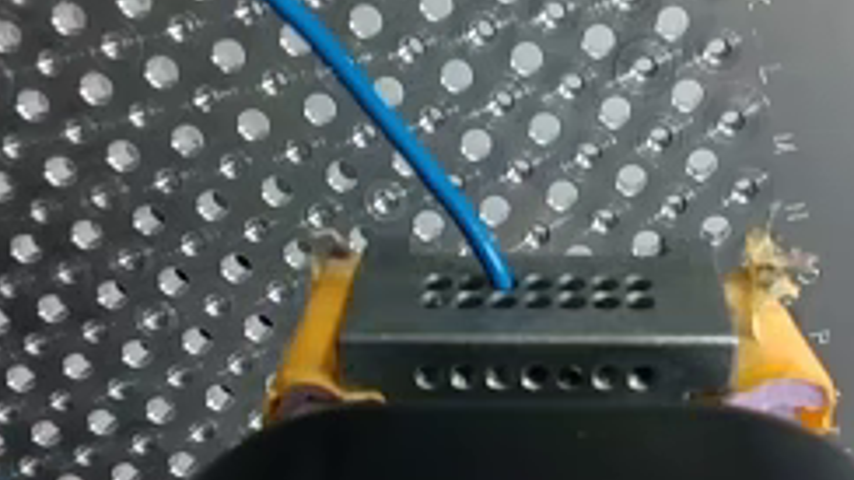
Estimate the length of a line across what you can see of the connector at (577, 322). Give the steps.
Real span ≈ 4.2 cm
Opposite edges: (344, 322), (729, 322)
Span in the image = 729 − 344 = 385 px
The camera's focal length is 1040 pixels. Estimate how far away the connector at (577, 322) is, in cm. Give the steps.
Distance = focal length × real span / span in the image = 1040 × 4.2 / 385 = 11.3 cm
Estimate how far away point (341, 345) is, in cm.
11.5
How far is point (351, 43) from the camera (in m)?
0.288
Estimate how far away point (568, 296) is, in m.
0.118
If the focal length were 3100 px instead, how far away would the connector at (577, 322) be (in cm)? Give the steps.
Distance = focal length × real span / span in the image = 3100 × 4.2 / 385 = 33.8 cm
